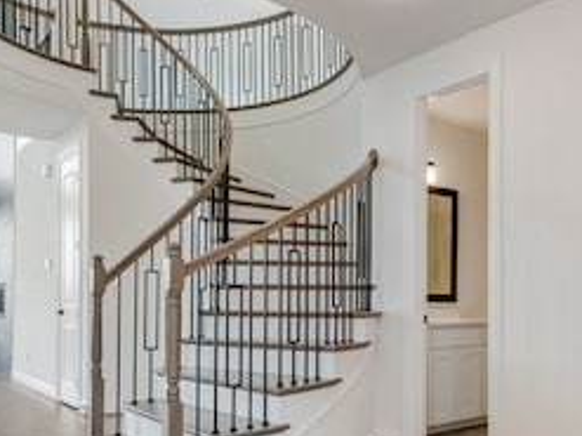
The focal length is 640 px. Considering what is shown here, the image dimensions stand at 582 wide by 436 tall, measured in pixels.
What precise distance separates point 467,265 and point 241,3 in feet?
15.8

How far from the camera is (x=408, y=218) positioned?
13.8 feet

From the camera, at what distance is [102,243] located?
5.69 m

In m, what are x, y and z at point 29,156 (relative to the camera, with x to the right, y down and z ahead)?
(-3.10, -0.69, 8.01)

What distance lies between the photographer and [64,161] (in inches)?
254

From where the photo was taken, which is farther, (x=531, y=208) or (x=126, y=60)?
(x=126, y=60)

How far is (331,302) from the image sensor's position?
13.9 feet

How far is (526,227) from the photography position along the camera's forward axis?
3502 millimetres

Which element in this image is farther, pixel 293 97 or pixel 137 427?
pixel 293 97

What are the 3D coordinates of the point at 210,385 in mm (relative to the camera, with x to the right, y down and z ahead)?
(-450, 969, 3655)

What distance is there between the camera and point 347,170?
6000 mm

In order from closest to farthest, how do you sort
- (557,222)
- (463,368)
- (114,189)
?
(557,222) → (463,368) → (114,189)

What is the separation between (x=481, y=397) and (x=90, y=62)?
14.4 ft

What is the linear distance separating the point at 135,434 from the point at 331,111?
11.8 feet

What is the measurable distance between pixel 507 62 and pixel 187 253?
10.4 feet

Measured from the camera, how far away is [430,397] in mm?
4608

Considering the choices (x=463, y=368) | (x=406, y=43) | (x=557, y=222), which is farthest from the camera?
(x=463, y=368)

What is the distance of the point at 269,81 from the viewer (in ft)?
23.5

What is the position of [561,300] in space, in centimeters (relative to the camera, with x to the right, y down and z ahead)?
(142, 44, 327)

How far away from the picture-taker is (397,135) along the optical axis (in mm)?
4378

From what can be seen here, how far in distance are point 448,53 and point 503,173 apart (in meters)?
0.88

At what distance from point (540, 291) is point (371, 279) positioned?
4.35ft

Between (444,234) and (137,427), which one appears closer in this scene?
(137,427)
